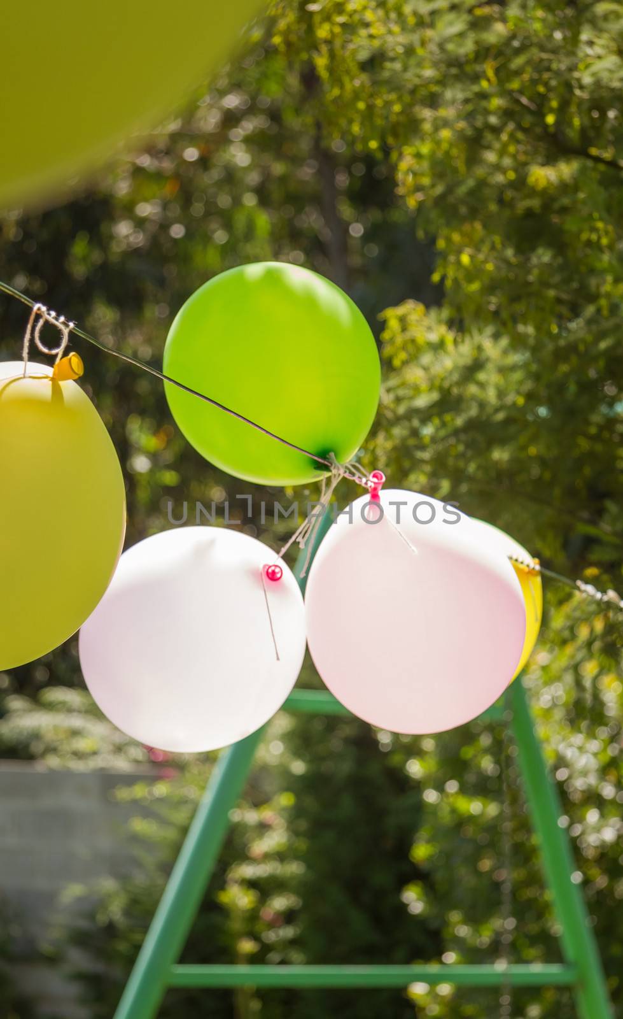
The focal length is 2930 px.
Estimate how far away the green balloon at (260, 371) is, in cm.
320.1
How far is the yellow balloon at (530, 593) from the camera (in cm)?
356.8
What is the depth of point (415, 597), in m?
3.216
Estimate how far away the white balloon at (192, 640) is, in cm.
329.9
